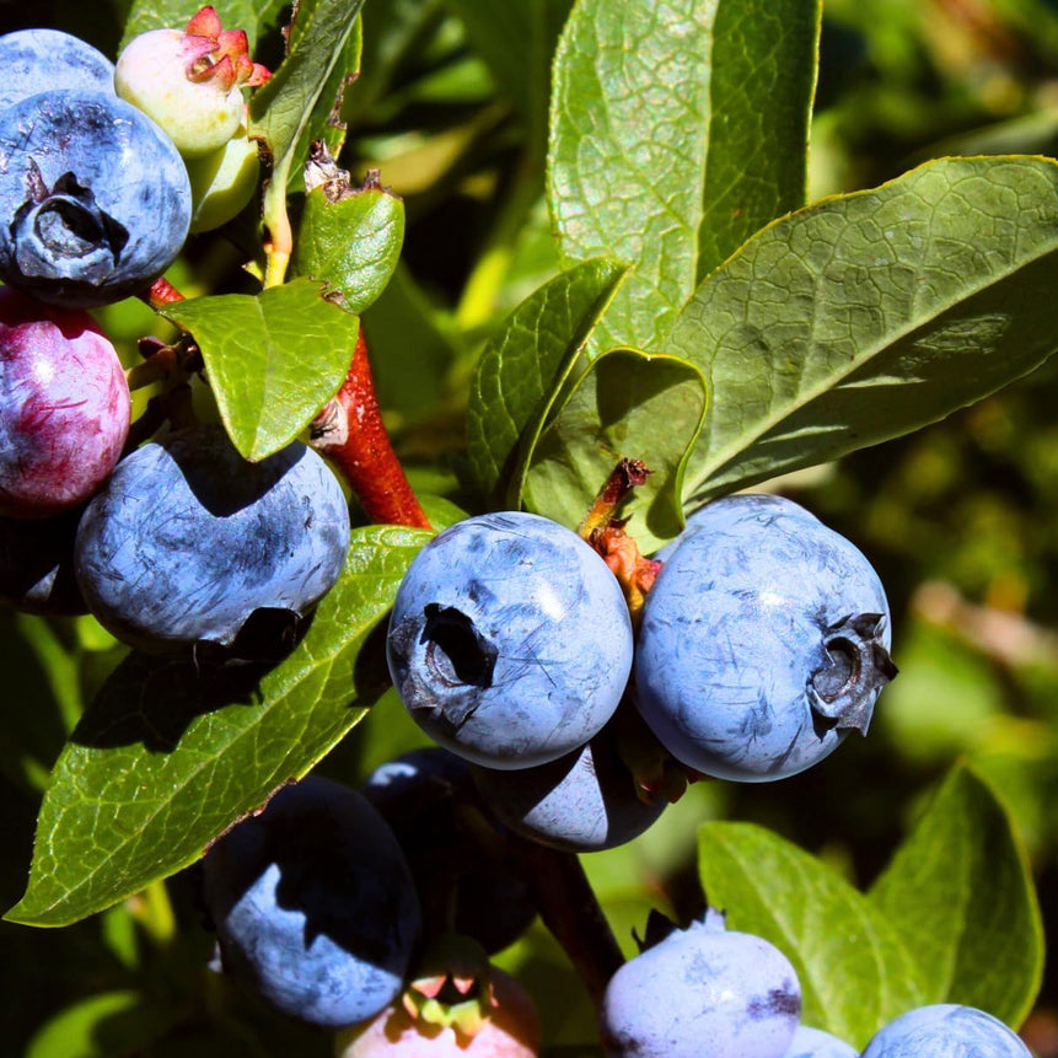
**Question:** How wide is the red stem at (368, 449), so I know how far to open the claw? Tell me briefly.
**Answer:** Best guess: 4 mm.

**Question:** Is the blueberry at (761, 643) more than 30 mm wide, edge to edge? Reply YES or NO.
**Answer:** NO.

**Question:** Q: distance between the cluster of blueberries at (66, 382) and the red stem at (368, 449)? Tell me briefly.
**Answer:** It's about 22 mm.

